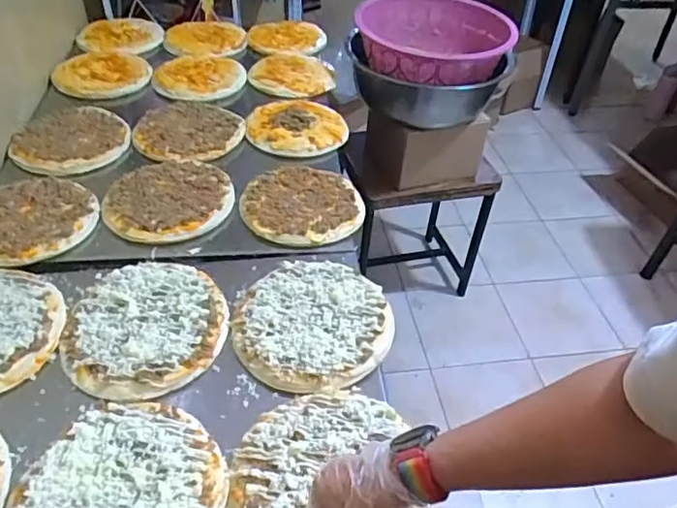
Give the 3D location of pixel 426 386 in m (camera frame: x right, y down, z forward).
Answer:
(0.254, 0.381, 1.605)

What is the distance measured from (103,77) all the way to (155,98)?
0.543ft

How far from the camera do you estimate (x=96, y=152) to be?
3.399 ft

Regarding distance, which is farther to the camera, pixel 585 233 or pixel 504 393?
pixel 585 233

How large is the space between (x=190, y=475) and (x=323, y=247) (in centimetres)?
40.6

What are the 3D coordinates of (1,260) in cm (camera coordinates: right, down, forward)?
(-49.4, 0.9, 81.7)

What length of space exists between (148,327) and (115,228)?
25.1cm

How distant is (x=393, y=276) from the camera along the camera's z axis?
1884mm

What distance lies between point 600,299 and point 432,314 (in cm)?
61.9

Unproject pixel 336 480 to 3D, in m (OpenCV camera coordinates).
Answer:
(-0.002, 0.188, 0.463)

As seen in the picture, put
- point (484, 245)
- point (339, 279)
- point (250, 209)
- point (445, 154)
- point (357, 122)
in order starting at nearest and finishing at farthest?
point (339, 279) → point (250, 209) → point (445, 154) → point (484, 245) → point (357, 122)

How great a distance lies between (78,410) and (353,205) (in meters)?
0.511

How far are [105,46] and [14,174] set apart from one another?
538 millimetres

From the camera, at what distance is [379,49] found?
1260mm

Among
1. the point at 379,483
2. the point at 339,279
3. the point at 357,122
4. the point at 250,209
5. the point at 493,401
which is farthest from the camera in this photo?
the point at 357,122

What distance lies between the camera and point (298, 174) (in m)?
0.986

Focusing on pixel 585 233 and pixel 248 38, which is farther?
pixel 585 233

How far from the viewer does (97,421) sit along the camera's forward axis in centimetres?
61.2

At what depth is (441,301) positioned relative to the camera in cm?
184.8

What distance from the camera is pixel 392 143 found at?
1.404 meters

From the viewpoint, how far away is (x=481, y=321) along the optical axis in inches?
70.08

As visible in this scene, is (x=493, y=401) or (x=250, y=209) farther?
(x=493, y=401)

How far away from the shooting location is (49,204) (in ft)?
2.954
